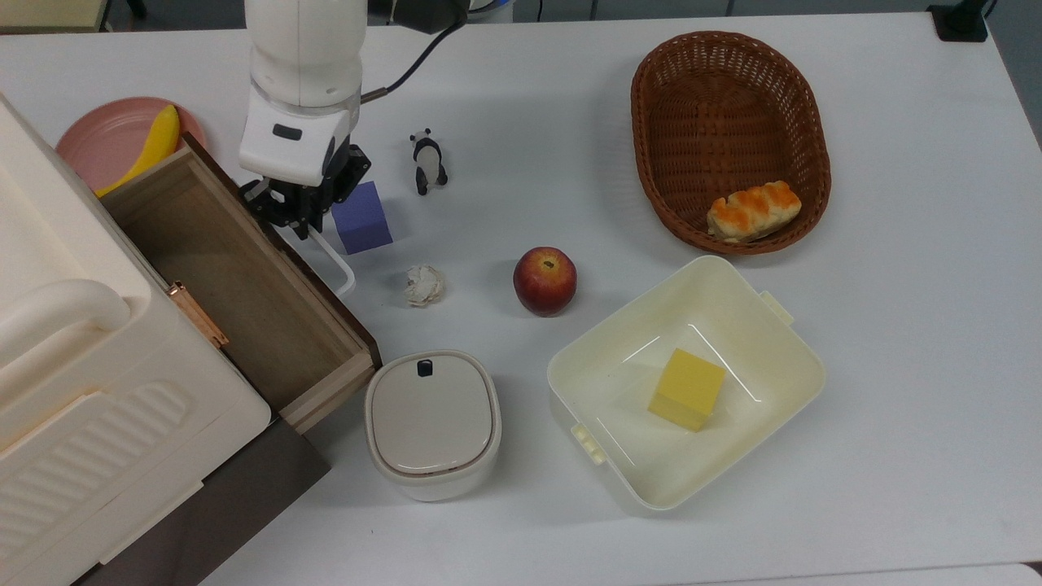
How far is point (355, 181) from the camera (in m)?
0.74
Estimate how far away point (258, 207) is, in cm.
67.5
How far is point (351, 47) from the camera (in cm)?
53.6
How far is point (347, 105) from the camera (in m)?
0.59
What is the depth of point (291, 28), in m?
0.50
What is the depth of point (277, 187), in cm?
67.1
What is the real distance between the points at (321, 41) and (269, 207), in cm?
22.1
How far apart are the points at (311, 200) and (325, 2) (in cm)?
29.5
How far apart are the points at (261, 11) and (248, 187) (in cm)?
21.7
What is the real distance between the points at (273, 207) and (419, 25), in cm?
22.5
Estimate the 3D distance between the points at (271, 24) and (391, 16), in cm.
12.4
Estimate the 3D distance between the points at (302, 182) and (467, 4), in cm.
19.8
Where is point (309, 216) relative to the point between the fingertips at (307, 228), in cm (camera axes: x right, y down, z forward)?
0.4, -1.2, -0.4
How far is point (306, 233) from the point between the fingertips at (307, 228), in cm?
1.6
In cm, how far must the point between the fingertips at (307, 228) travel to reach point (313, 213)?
2.3
